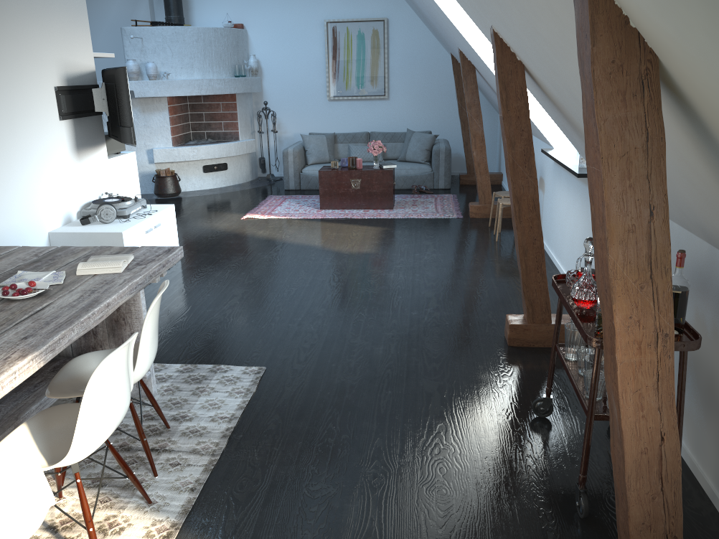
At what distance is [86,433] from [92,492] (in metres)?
0.72

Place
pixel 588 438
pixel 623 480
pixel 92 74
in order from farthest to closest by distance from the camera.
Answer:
pixel 92 74 > pixel 588 438 > pixel 623 480

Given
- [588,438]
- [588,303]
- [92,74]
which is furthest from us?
[92,74]

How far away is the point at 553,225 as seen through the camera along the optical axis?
5.65m

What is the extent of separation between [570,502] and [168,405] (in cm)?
202

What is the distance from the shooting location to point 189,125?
989cm

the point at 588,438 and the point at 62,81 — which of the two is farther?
the point at 62,81

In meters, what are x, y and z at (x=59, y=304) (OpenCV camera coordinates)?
(-1.20, 0.14, 2.55)

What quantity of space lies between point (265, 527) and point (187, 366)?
5.06ft

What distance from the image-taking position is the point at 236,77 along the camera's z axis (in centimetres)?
956

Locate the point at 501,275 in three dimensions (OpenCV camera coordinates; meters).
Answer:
(1.18, 0.05, 5.29)

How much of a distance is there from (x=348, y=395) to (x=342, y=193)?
15.6 feet

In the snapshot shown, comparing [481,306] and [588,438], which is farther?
[481,306]

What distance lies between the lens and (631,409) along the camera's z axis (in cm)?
172

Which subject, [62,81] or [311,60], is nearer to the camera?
[62,81]

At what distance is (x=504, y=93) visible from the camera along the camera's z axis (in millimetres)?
3503

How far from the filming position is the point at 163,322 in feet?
14.6

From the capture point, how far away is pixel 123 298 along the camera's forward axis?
2714 millimetres

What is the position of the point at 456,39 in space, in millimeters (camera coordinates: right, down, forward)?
(958, -2270, 6276)

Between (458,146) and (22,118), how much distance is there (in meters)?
6.91

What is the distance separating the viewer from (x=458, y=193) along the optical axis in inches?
346

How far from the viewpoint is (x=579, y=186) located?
186 inches

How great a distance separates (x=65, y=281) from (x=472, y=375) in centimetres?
215
